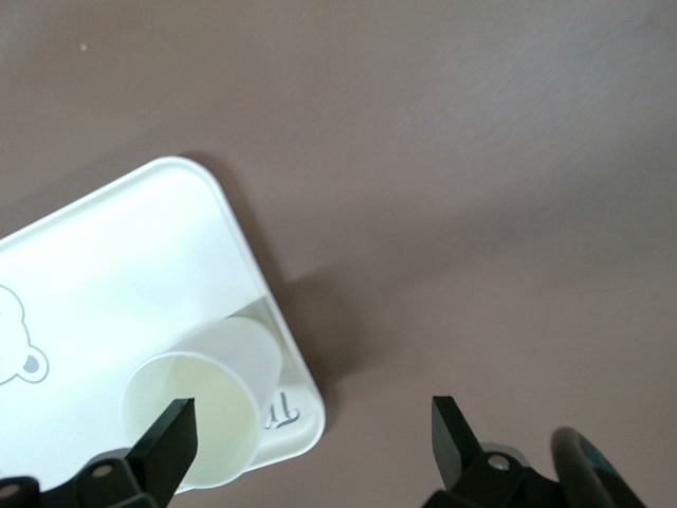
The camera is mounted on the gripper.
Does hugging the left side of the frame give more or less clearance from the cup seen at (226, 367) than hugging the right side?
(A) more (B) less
(B)
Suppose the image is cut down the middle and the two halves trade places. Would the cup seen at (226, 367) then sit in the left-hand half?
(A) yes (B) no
(B)
